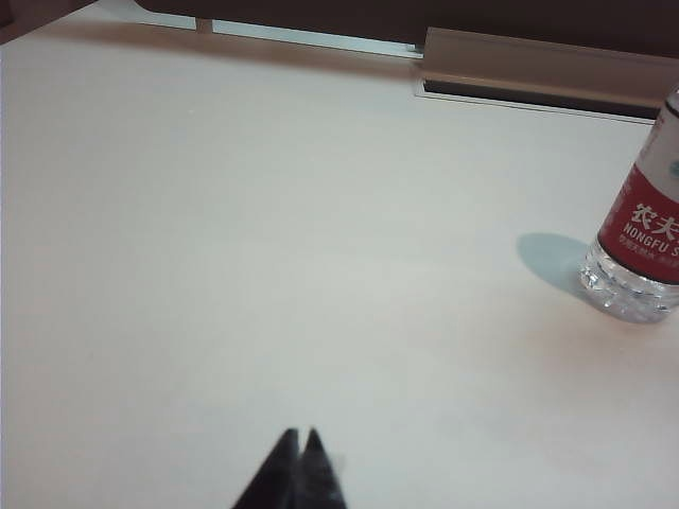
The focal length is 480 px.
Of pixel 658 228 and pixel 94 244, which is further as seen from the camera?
pixel 94 244

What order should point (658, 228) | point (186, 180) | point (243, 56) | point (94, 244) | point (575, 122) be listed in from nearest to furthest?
point (658, 228), point (94, 244), point (186, 180), point (575, 122), point (243, 56)

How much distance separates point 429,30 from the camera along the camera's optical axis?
65.2 cm

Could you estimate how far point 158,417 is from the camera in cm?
22.6

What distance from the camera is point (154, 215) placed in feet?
1.14

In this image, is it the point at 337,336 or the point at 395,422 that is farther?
the point at 337,336

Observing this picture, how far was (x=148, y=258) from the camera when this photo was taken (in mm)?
311

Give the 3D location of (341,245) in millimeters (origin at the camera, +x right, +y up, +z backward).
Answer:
(-5, 7, -342)

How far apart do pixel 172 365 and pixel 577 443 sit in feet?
0.68

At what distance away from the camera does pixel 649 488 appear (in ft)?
0.73

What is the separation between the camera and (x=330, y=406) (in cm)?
23.9

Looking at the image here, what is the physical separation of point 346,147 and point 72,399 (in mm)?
320

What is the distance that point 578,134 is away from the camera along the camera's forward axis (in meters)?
0.55

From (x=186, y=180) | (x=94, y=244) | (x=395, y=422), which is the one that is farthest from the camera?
(x=186, y=180)

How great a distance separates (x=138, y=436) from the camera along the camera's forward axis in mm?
217

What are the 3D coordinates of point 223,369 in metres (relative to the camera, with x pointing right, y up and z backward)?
(-0.065, -0.059, -0.250)

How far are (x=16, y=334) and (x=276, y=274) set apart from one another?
0.14 meters

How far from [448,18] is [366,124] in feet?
0.90

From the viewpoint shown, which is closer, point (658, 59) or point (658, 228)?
point (658, 228)

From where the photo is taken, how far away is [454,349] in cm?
27.7

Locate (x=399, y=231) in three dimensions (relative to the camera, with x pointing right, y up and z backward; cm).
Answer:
(3.9, 1.8, -36.3)

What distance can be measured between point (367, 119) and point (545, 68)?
0.991 feet

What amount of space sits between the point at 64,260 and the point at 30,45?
449 millimetres
